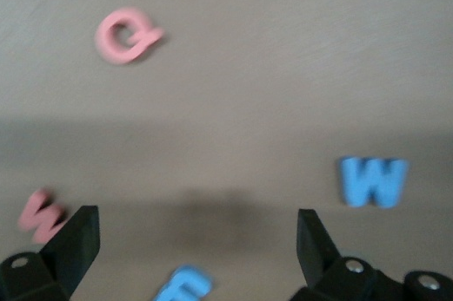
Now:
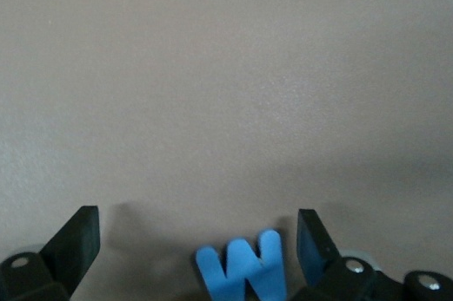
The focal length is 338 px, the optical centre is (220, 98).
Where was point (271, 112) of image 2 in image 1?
[425, 78]
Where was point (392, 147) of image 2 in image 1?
out of view
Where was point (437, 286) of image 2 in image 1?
on the gripper
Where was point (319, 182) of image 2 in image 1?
[442, 138]
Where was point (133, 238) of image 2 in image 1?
[303, 137]
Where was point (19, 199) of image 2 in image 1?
[231, 89]
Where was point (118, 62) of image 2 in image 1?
[322, 5]
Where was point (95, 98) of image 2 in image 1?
[299, 30]
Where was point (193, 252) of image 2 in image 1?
[340, 158]
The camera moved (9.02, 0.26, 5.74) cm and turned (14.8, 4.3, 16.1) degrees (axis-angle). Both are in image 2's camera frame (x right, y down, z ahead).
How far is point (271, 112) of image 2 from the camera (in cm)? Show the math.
Same point in image 1: (425, 78)
Lens distortion: small
Without the rotation = (425, 78) rotated by (-14.8, -4.3, -16.1) degrees = (391, 113)
Shift in x = 391 - 271 = 120 px
Pixels from centre = 391 - 220 = 171 px
Depth = (focal length · move right - pixels from centre · move ahead) / shift = (338 · 9.02 - 171 · 5.74) / 120 = (3048.76 - 981.54) / 120 = 2067.22 / 120 = 17.2 cm
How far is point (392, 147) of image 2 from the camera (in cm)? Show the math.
Same point in image 1: out of view, so can't triangulate
Depth by eye ≈ 16.7 cm
